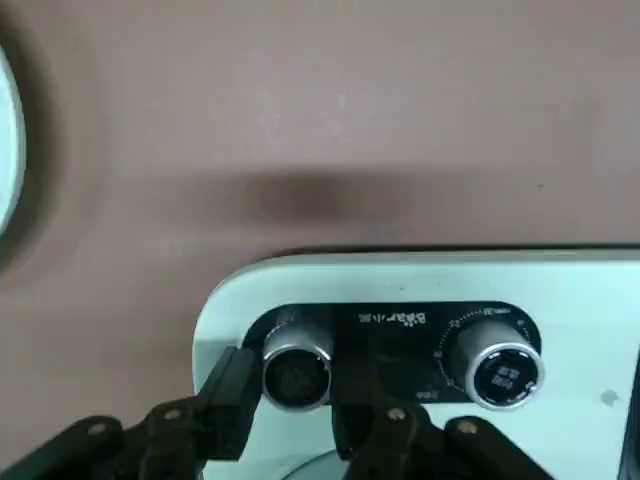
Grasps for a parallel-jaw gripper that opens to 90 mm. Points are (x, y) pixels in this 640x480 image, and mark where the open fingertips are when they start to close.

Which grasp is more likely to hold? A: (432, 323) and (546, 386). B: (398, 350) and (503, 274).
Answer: A

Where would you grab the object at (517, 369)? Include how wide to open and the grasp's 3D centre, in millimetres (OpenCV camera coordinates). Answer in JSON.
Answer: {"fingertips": [[438, 394], [539, 318]], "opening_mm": 55, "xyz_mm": [72, 50, 168]}

